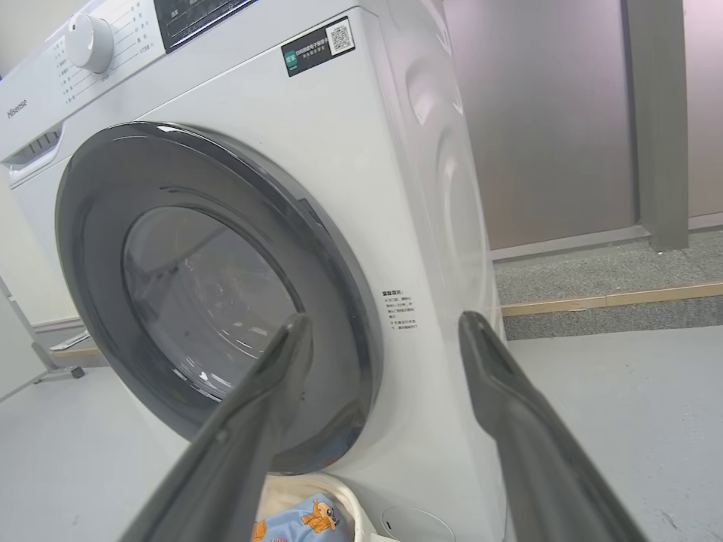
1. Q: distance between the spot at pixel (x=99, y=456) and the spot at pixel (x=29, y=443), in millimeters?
449 mm.
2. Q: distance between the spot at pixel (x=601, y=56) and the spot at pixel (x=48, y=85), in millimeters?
1217 mm.
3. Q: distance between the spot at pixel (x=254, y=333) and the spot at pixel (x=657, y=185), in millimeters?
1119 mm.
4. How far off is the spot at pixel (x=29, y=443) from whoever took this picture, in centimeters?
137.7 cm.
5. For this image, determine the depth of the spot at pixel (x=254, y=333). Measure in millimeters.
530 mm.
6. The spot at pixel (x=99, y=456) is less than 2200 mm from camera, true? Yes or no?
Yes.
